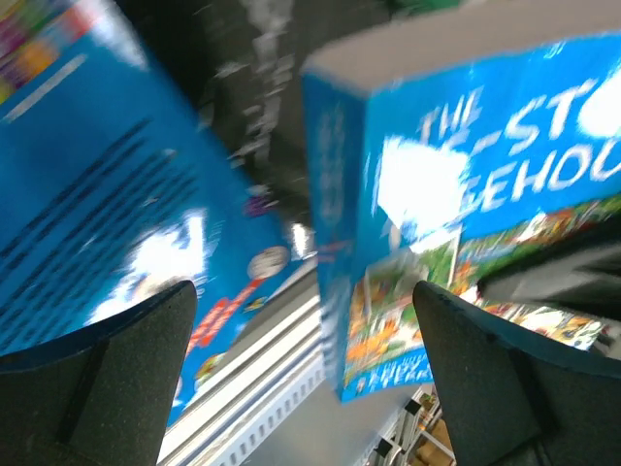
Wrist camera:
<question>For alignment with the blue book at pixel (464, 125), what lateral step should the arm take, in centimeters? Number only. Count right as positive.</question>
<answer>4.3</answer>
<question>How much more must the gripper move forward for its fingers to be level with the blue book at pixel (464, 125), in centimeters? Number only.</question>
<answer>0.7</answer>
